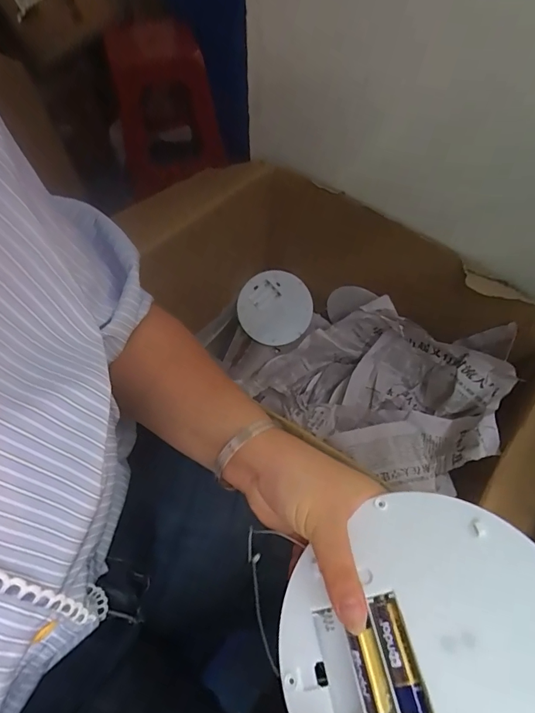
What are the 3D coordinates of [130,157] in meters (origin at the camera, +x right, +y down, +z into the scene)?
(-0.484, -0.704, 1.478)

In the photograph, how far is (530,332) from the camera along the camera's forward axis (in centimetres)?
56.4

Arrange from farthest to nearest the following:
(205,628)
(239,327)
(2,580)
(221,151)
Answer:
(221,151) → (239,327) → (205,628) → (2,580)

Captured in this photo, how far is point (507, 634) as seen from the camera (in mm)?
205

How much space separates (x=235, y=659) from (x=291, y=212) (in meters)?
0.65

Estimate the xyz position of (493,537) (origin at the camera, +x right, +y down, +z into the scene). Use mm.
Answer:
(123, 99, 228)

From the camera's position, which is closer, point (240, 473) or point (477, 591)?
point (477, 591)

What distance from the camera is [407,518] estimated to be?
24.6cm

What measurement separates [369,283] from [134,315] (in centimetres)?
52.4

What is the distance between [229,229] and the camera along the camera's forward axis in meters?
0.80

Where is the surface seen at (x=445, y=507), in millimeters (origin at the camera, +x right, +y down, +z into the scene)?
(104, 88, 243)

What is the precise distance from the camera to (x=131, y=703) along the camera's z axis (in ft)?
1.19

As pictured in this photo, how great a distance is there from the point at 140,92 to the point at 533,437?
58.41 inches

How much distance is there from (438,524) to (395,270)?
512 mm

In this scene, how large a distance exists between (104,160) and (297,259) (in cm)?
110.7

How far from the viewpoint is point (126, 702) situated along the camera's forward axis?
361 millimetres

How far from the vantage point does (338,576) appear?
0.22m

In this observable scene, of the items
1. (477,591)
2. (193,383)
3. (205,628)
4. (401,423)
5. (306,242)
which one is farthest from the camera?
(306,242)

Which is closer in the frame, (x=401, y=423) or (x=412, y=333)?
(x=401, y=423)

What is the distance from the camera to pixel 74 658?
30.1 centimetres

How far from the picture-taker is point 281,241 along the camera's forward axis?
0.80 m

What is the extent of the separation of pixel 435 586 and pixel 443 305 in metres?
0.51

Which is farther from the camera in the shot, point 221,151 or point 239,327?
point 221,151
